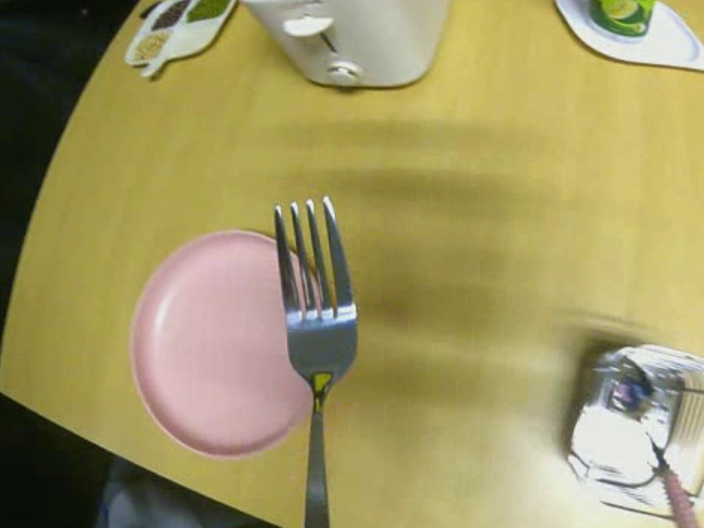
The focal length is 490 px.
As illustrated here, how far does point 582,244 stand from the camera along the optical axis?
1.130 ft

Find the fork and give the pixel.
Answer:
(319, 323)

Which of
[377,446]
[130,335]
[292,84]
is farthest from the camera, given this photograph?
[292,84]

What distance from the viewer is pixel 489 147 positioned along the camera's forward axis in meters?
0.40

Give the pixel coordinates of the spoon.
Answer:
[670, 495]

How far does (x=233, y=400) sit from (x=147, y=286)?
150mm

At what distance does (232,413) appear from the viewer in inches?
15.55

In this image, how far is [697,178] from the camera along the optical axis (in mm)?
326

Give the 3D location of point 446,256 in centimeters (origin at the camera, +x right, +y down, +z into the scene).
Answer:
(7.3, -0.9, 37.8)

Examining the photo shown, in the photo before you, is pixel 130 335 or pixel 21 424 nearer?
pixel 130 335

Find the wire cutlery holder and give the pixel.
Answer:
(650, 427)

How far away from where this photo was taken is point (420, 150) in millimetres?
414

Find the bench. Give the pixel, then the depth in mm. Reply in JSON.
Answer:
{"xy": [491, 217], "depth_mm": 376}

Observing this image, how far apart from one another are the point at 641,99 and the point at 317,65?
283 mm

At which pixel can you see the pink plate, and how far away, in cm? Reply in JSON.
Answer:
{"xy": [214, 346], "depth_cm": 42.2}

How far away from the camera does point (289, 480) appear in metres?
0.37

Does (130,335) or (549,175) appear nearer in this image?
(549,175)

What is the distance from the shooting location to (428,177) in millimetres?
404

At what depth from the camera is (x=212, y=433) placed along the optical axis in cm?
39.5

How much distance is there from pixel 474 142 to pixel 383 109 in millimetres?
93

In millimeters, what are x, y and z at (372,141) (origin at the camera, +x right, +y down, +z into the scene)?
(19, -128, 431)

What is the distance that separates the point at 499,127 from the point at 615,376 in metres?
0.25
